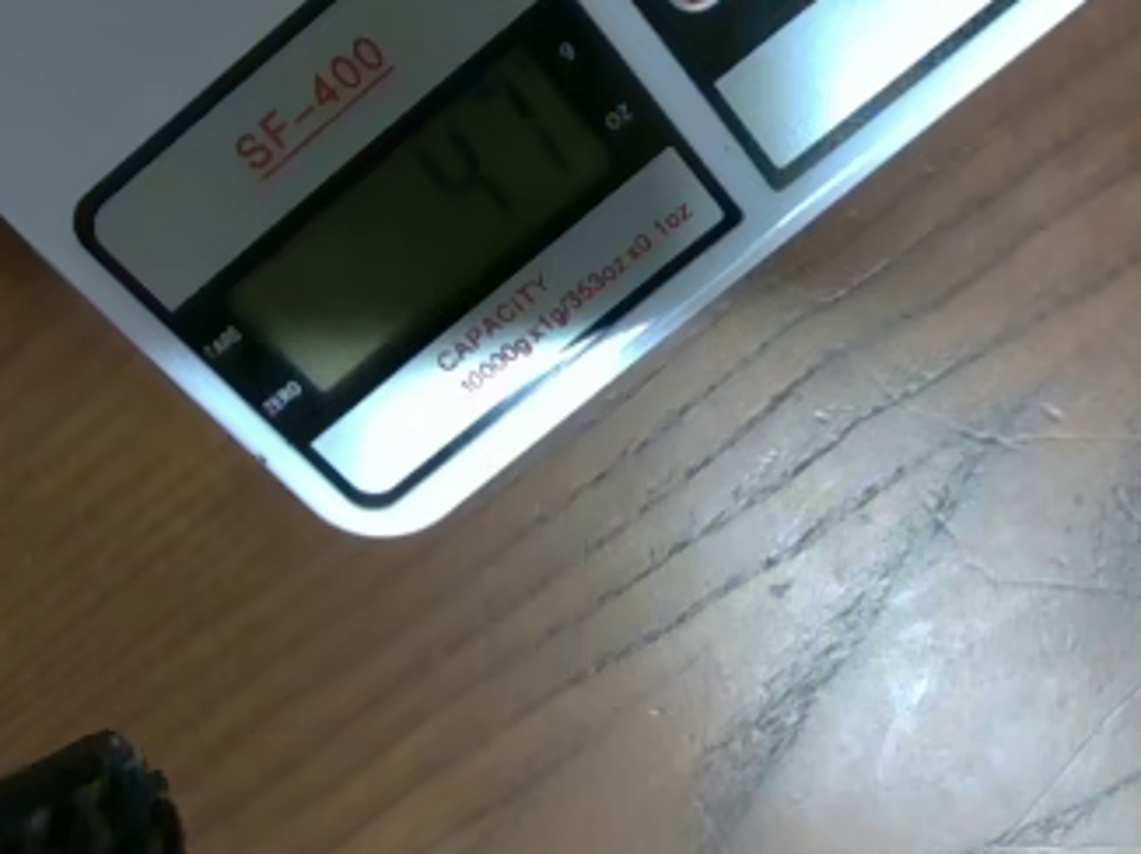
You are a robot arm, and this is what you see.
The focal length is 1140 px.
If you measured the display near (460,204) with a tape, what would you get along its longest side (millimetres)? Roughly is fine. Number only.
51

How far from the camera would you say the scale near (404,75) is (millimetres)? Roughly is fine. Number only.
143

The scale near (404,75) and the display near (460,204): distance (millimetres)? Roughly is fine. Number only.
17

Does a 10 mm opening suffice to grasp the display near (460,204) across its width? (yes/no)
no

